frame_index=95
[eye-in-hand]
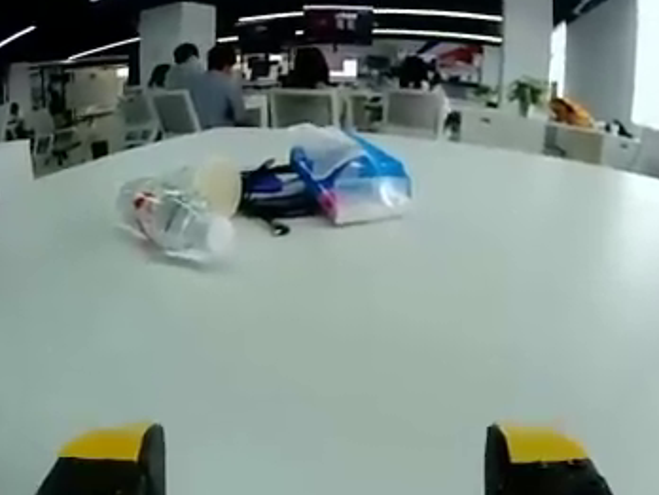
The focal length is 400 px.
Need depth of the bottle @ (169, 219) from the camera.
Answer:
347 millimetres
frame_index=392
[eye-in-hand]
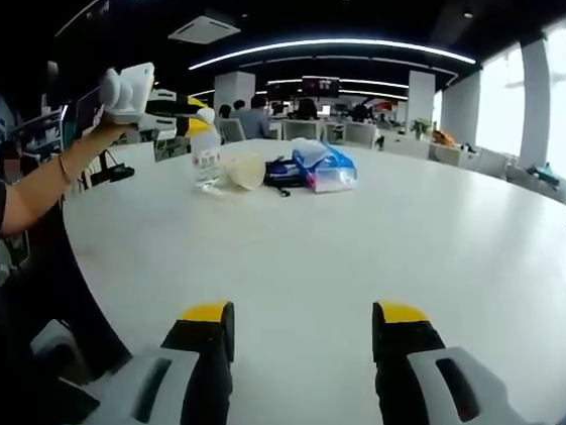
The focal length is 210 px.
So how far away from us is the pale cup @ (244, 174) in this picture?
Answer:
426 millimetres
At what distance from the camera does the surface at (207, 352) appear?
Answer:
63 millimetres
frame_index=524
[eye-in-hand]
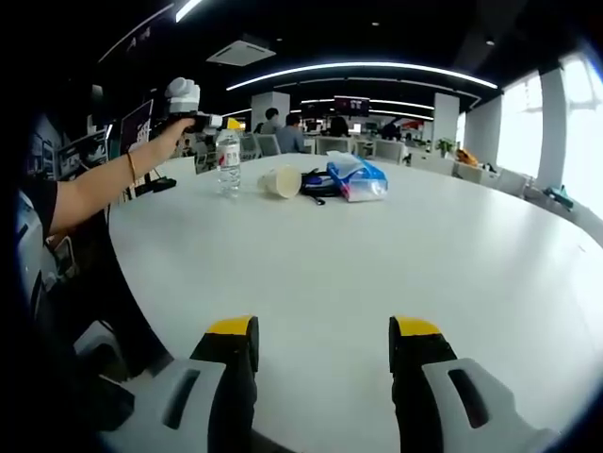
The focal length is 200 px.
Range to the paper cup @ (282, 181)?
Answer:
413 millimetres
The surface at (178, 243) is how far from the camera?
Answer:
262 millimetres
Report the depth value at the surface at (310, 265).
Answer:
233 millimetres
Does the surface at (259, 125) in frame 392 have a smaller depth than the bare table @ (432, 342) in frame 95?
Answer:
no
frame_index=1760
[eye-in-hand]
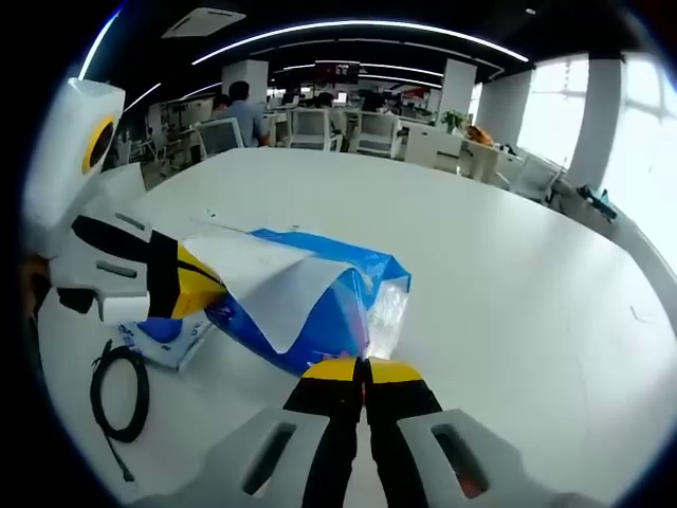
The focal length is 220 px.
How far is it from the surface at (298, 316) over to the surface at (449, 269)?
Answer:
269 millimetres
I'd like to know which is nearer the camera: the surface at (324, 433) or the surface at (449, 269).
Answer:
the surface at (324, 433)
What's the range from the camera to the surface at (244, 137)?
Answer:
1402 millimetres
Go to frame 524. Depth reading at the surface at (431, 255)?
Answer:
252 millimetres
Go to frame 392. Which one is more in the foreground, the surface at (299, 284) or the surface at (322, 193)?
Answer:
the surface at (299, 284)
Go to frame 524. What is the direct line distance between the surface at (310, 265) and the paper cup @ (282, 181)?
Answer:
240 millimetres
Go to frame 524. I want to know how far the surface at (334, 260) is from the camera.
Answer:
244 millimetres
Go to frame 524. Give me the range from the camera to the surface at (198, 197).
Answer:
460 millimetres
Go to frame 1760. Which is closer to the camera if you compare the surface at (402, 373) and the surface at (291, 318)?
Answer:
the surface at (402, 373)
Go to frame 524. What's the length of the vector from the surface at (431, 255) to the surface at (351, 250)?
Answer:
118 millimetres
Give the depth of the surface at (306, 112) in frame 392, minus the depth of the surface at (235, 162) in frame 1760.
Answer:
1699 millimetres
